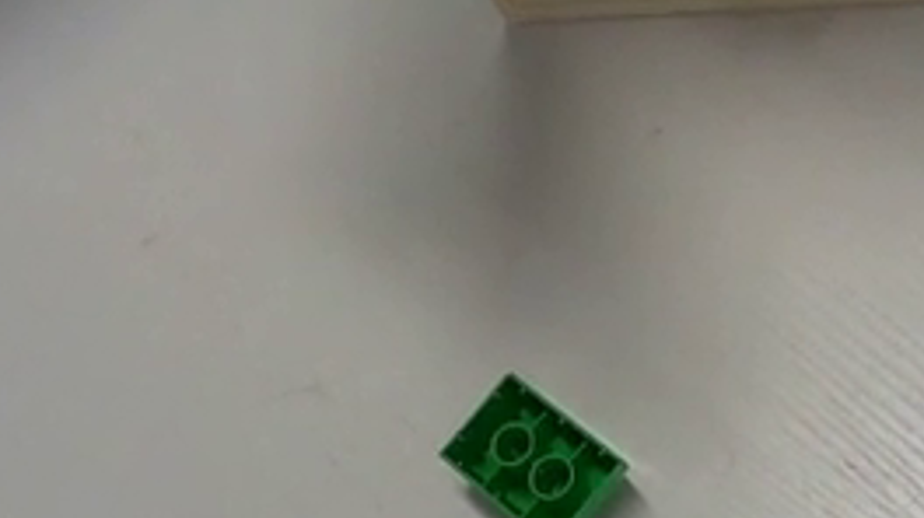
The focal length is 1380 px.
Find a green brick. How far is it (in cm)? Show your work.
Pixel: (540, 460)
Edges: (498, 513), (574, 421)
Span in the image = √((574 - 498)² + (513 - 421)²) = 119 px
Physical span ≈ 3.5 cm
Distance = focal length × physical span / span in the image = 1380 × 3.5 / 119 = 40.6 cm
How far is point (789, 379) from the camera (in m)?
0.388
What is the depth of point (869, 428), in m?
0.374
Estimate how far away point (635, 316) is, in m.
0.412
